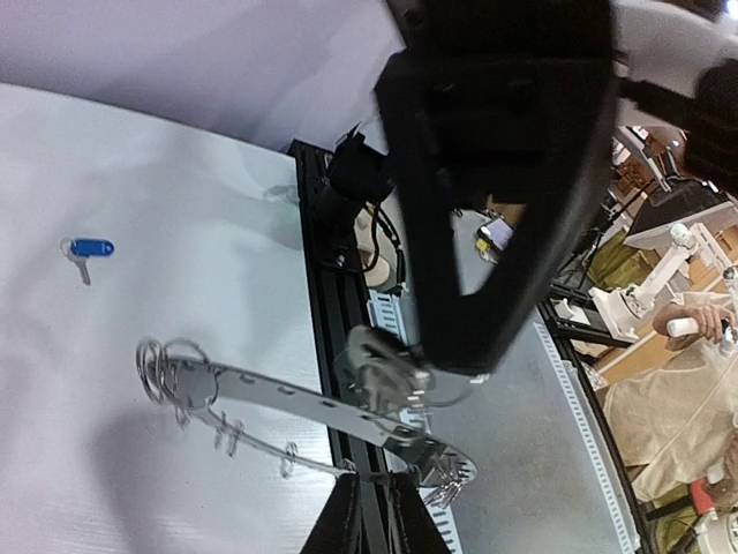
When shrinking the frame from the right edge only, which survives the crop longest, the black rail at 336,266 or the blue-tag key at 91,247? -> the blue-tag key
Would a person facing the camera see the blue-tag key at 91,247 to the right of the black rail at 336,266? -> yes
